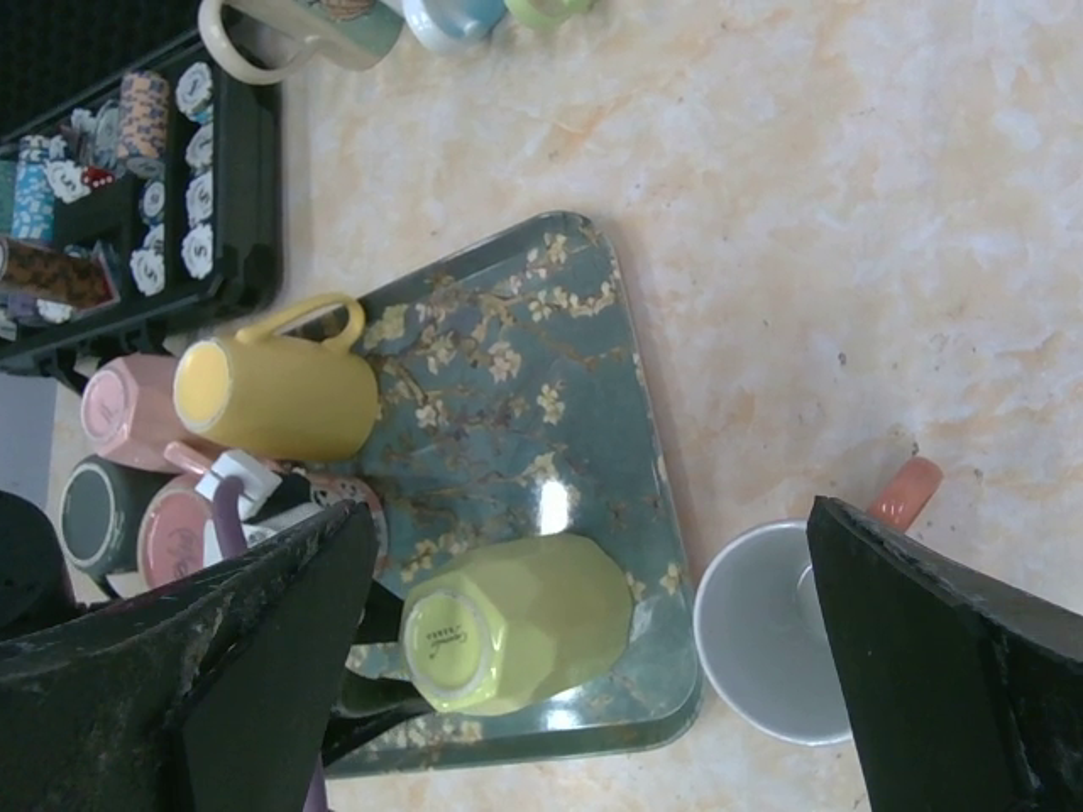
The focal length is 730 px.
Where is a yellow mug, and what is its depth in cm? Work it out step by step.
Location: (278, 393)
Edge pixels: (175, 404), (371, 370)
Size in the image = √((371 - 175)² + (404 - 370)²) = 199 px
True size ≈ 11.9 cm
Distance = focal length × true size / size in the image = 730 × 11.9 / 199 = 43.7 cm
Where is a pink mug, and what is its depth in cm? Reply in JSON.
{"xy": [132, 427], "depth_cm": 44.8}
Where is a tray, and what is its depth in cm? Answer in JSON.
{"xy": [496, 345], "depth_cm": 46.2}
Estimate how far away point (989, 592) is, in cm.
9.5
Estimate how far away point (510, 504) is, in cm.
44.6
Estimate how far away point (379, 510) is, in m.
0.48
